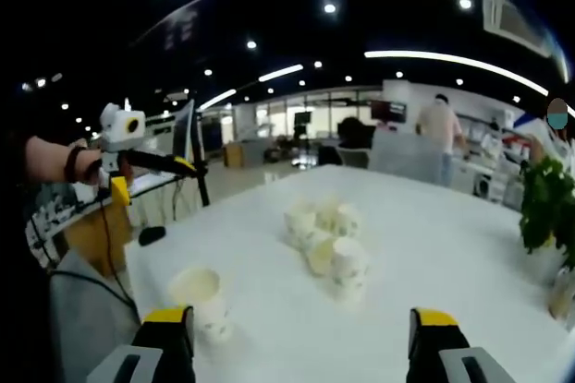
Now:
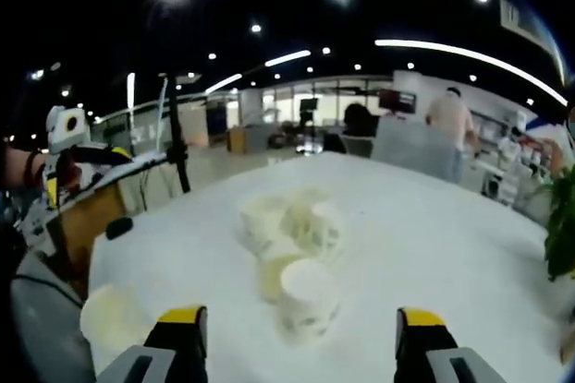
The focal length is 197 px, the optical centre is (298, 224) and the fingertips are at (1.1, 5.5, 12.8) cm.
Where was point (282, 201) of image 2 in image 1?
[314, 205]
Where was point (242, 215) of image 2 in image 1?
[285, 215]
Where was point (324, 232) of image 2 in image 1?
[348, 225]
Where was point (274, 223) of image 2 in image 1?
[310, 221]
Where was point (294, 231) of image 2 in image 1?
[325, 226]
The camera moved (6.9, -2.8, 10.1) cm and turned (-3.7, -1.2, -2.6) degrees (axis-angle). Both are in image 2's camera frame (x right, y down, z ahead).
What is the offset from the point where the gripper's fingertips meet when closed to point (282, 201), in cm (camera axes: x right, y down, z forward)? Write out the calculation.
In image 1: (314, 205)
Lens distortion: small
Corrected for the turn = (314, 205) rotated by (3.7, 1.2, 2.6) degrees = (319, 193)
Disparity in x = 319 - 282 = 37 px
Pixels from centre = 319 - 298 = 21 px
Depth = (focal length * move right - pixels from centre * move ahead) / disparity = (197 * 6.9 - 21 * 10.1) / 37 = (1359.3 - 212.1) / 37 = 1147.2 / 37 = 31.0 cm
Right of the camera = (x - centre x) * depth / focal length = (282 - 298) * 31.0 / 197 = -2.5 cm
Down from the camera = (y - centre y) * depth / focal length = (201 - 224) * 31.0 / 197 = -3.6 cm
From the fingertips = (right, down, depth) - fingertips = (-2.5, -3.6, 31.0) - (1.1, 5.5, 12.8) = (-3.6, -9.1, 18.2) cm
Between the fingers? no
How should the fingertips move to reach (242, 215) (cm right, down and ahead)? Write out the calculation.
In image 1: (285, 215)
Lens distortion: small
Corrected for the turn = (285, 215) rotated by (3.7, 1.2, 2.6) degrees = (290, 202)
Disparity in x = 290 - 242 = 48 px
Pixels from centre = 290 - 298 = -8 px
Depth = (focal length * move right - pixels from centre * move ahead) / disparity = (197 * 6.9 - (-8) * 10.1) / 48 = (1359.3 - (-80.8)) / 48 = 1440.1 / 48 = 30.0 cm
Right of the camera ≈ -8.8 cm
Down from the camera ≈ -1.4 cm
From the fingertips = (right, down, depth) - fingertips = (-8.8, -1.4, 30.0) - (1.1, 5.5, 12.8) = (-9.9, -6.9, 17.2) cm
Between the fingers? no
